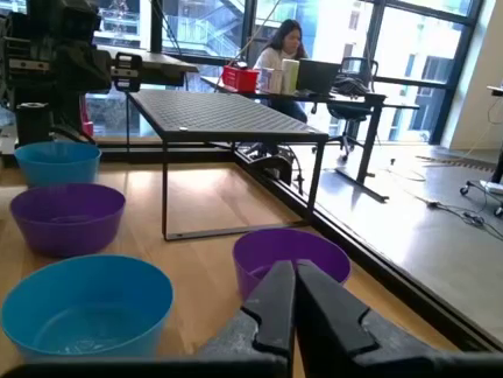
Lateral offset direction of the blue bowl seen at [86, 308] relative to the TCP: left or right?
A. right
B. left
B.
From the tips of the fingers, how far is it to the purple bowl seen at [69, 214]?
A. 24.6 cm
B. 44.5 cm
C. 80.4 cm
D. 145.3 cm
B.
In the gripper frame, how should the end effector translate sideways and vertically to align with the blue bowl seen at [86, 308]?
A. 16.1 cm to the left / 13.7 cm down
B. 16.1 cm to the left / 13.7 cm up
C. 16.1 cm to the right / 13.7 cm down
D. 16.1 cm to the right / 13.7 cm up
A.
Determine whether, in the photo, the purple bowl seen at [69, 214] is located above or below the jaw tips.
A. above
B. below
A.
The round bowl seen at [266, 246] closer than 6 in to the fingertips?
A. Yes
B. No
B.
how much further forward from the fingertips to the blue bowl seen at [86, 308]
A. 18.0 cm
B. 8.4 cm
A.
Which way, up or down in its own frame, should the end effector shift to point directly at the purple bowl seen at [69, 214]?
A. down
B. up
A.
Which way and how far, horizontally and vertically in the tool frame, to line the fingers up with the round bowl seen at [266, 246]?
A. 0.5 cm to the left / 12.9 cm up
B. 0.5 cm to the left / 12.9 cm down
B.
